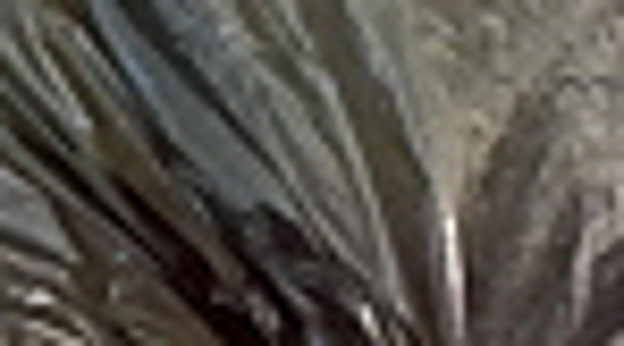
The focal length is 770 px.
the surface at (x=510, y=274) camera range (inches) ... 5.2
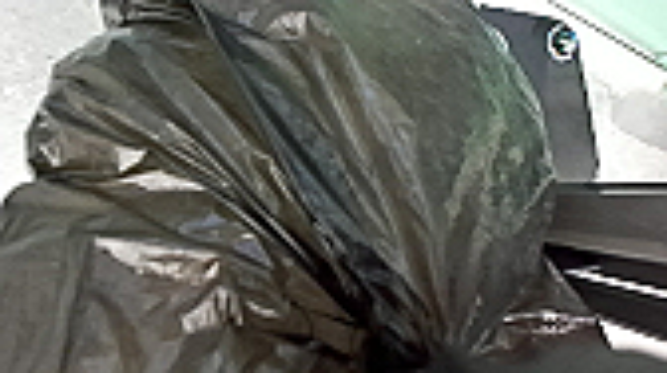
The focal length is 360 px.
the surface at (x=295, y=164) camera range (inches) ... 5.0
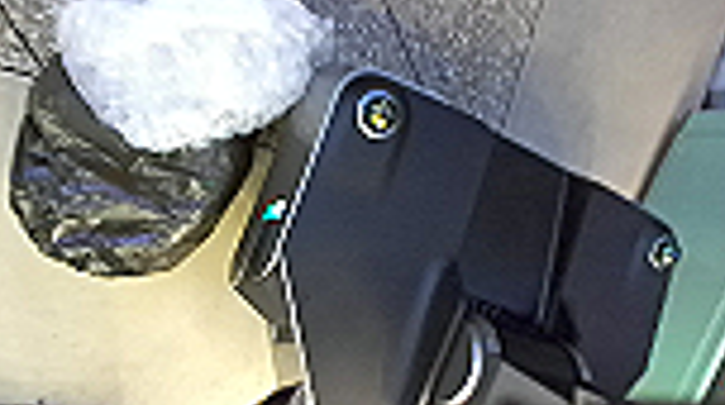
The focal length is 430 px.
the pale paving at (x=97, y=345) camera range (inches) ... 27.5
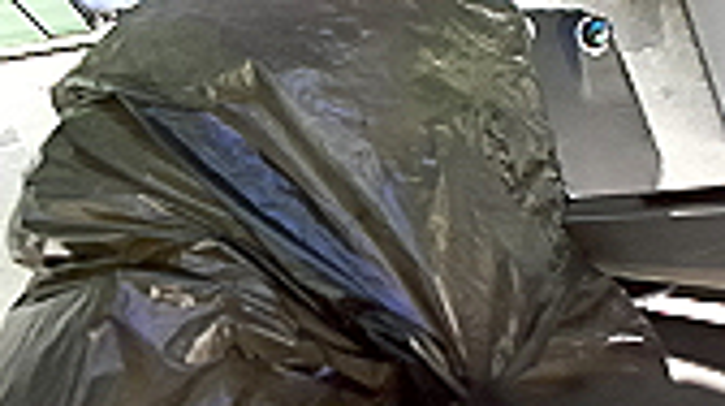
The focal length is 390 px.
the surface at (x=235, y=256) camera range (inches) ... 5.5
